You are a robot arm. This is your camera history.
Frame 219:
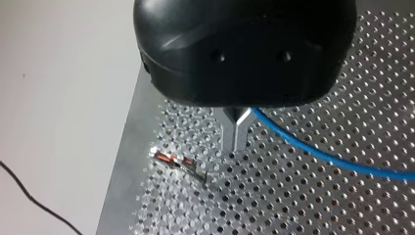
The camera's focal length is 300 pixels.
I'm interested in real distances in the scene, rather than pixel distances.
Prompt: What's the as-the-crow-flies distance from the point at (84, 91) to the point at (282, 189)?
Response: around 98.5 centimeters

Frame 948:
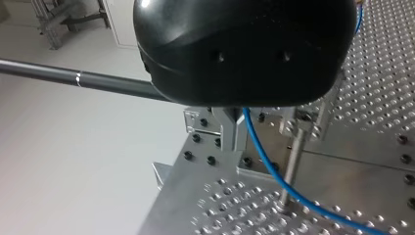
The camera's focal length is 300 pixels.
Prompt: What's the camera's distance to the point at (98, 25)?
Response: around 217.8 centimeters

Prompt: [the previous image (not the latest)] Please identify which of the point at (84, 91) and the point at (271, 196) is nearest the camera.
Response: the point at (271, 196)

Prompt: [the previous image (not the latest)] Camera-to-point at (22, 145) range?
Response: around 105.9 centimeters

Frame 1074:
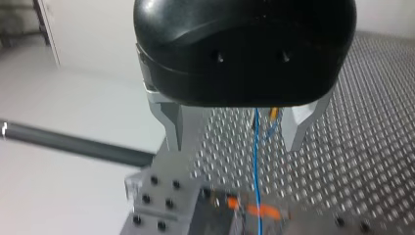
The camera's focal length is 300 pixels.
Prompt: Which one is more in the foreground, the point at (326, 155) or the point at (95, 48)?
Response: the point at (326, 155)

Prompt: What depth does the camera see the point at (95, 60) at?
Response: around 172.9 centimeters

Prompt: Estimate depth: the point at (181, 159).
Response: around 43.2 centimeters

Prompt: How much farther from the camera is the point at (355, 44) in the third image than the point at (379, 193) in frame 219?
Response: 41.5 centimeters

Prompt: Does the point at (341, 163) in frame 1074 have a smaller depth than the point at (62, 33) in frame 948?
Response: yes

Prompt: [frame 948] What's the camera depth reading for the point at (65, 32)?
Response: around 210.3 centimeters

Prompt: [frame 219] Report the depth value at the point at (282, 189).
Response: around 39.6 centimeters

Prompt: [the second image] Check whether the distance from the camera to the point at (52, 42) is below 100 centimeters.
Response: no

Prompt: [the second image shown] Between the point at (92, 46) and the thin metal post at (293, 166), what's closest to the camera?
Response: the thin metal post at (293, 166)

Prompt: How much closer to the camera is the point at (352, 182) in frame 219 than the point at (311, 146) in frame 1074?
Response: 9.2 centimeters

